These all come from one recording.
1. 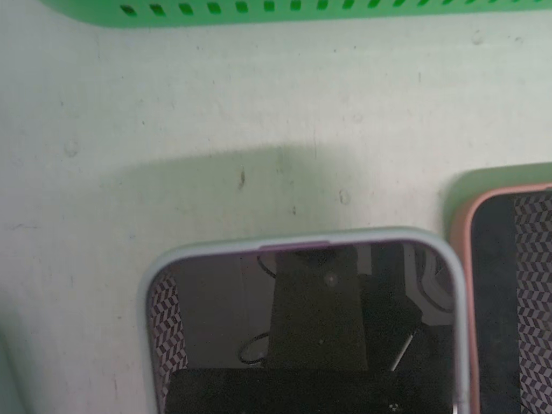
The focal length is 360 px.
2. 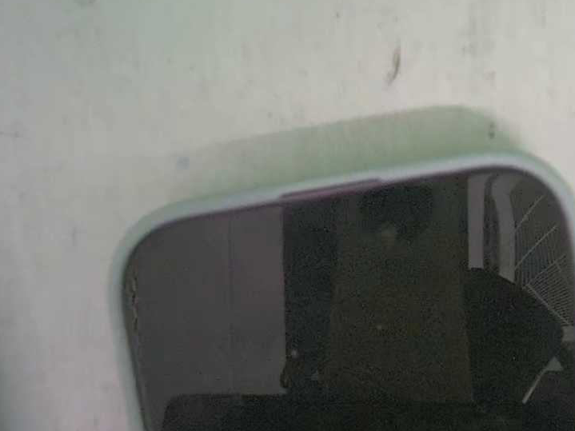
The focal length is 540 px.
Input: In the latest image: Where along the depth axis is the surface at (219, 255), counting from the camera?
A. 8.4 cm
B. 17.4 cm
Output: A
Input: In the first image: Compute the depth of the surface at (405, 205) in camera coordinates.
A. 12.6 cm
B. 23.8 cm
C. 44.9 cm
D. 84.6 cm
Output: A
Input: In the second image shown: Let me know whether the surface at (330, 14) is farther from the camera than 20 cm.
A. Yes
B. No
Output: B
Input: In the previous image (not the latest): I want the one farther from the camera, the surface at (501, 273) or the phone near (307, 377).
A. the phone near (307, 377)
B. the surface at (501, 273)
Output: B
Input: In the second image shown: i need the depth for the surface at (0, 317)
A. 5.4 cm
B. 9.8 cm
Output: B
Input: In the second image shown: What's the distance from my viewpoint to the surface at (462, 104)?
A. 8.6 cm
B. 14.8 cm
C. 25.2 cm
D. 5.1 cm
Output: A
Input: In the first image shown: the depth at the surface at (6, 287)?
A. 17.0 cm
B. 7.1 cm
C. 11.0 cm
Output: C
